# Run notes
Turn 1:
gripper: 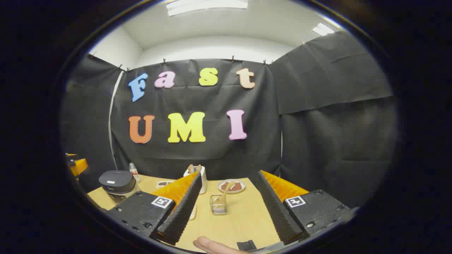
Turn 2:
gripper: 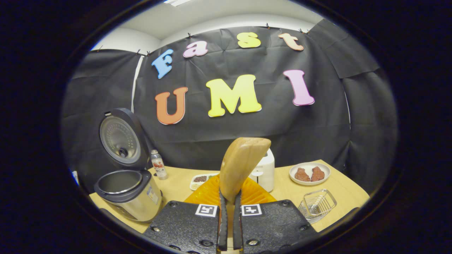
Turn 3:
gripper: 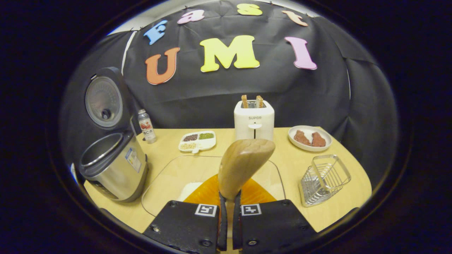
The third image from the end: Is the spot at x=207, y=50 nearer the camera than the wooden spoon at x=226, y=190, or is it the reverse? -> The wooden spoon at x=226, y=190 is nearer.
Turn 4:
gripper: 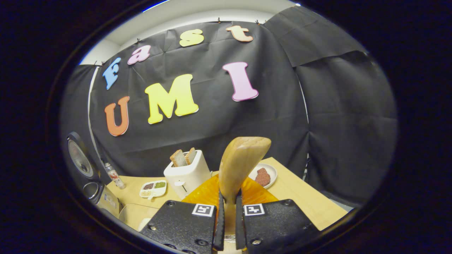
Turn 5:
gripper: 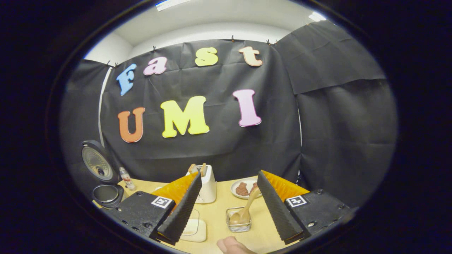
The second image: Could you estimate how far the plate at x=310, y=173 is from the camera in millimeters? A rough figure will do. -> Looks like 377 millimeters.
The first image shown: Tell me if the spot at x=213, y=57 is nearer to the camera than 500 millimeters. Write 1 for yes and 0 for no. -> 0
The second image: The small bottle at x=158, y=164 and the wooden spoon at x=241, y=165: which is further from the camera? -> The small bottle is further away.
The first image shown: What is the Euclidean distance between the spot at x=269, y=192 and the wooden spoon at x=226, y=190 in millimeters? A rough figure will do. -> Looks like 482 millimeters.
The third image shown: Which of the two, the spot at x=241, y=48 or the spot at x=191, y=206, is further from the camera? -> The spot at x=241, y=48 lies farther out.
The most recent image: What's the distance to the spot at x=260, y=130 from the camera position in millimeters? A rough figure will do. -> Somewhere near 829 millimeters.
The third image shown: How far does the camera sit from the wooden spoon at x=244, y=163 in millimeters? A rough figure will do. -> Estimated at 67 millimeters.
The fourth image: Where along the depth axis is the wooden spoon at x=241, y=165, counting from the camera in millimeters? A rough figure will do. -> I'd estimate 76 millimeters.
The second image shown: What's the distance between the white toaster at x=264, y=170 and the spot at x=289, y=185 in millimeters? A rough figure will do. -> 175 millimeters
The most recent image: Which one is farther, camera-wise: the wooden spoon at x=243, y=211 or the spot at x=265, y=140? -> The spot at x=265, y=140 is the farther one.
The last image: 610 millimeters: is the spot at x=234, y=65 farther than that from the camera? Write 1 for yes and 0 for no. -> 1
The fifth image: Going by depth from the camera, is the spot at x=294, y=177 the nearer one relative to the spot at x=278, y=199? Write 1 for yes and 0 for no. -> 0
